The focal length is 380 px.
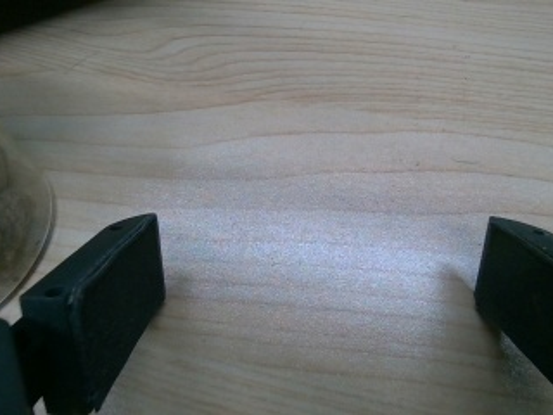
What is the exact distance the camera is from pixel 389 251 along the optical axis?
105 millimetres

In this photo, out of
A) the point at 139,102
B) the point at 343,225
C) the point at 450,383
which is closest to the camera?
the point at 450,383

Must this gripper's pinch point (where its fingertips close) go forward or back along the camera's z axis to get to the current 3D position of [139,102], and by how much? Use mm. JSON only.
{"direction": "forward", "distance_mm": 21}

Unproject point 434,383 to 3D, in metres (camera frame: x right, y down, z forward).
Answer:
(0.038, 0.042, 0.089)

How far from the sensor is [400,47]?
0.144m

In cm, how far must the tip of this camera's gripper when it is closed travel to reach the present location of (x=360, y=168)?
2.5

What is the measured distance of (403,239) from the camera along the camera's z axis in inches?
4.19

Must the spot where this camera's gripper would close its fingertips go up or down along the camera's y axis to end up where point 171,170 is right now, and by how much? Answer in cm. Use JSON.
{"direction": "up", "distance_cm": 1.8}

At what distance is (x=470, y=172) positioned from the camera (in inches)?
4.59

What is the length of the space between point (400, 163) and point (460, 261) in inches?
1.39

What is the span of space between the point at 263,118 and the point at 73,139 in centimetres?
6.4

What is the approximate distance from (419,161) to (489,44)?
0.067 meters

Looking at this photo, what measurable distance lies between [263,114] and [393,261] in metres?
0.065

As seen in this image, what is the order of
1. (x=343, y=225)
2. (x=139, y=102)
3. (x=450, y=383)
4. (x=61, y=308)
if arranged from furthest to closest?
(x=139, y=102) → (x=343, y=225) → (x=450, y=383) → (x=61, y=308)

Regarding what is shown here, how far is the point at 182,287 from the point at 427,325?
0.065 metres

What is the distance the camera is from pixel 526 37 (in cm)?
14.5

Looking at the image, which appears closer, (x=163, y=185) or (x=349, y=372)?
(x=349, y=372)

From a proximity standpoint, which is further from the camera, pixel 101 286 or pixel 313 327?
pixel 313 327

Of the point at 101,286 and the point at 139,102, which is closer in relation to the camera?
the point at 101,286

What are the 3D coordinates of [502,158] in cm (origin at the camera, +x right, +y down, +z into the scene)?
(7.3, -1.6, 11.9)

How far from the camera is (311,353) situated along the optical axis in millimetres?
93

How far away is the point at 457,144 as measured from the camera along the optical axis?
122 millimetres

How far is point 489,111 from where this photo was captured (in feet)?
0.420

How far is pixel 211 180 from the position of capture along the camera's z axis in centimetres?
11.7

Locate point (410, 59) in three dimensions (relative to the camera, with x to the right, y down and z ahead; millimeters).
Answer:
(51, -56, 140)

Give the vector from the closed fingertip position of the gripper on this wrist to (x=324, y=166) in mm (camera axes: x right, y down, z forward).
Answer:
(3, -19, 7)
